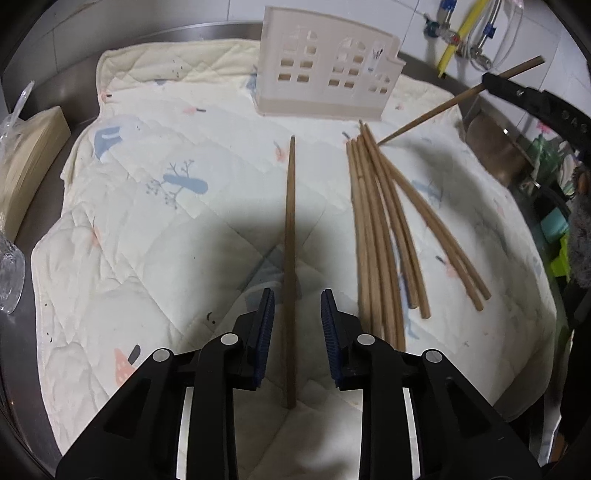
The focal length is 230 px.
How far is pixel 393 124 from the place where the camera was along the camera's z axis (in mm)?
311

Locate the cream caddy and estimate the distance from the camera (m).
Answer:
(325, 70), 0.211 m

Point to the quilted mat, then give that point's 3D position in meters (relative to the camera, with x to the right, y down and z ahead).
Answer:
(155, 229), at (-0.106, -0.007, 0.147)

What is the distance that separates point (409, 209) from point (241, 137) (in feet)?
0.619

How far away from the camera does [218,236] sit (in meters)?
0.155

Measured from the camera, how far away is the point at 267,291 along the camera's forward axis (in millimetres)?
113

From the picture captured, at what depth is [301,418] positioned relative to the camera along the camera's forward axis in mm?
102

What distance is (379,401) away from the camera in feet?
0.161

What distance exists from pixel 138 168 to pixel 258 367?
0.683 feet

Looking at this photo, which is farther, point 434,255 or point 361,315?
point 434,255

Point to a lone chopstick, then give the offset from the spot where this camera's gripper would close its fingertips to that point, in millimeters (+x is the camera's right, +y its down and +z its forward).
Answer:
[291, 236], offset (-4, -36, 36)

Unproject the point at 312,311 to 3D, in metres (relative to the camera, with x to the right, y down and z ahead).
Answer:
(0.009, 0.046, 0.139)

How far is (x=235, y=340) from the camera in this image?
0.075 meters

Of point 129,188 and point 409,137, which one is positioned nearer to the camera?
point 129,188

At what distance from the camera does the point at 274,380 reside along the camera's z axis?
0.112 m

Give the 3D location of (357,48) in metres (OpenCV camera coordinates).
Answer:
(0.069, -0.218, 0.186)

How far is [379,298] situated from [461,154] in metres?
0.364

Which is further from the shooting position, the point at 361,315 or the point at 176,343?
the point at 361,315

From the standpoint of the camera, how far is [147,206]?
0.509ft

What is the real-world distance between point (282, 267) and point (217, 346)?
0.085m
